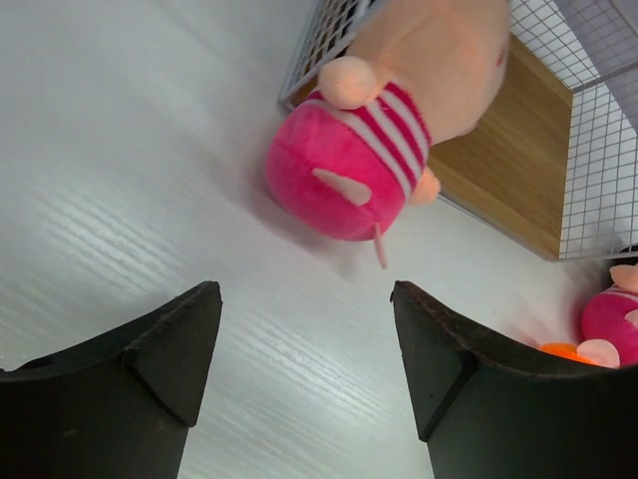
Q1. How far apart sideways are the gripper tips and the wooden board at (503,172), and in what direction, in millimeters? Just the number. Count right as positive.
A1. 164

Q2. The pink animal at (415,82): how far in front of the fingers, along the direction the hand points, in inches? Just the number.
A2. 4.0

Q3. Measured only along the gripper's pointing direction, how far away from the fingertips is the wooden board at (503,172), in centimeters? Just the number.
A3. 17.7

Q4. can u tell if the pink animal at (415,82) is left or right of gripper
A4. right

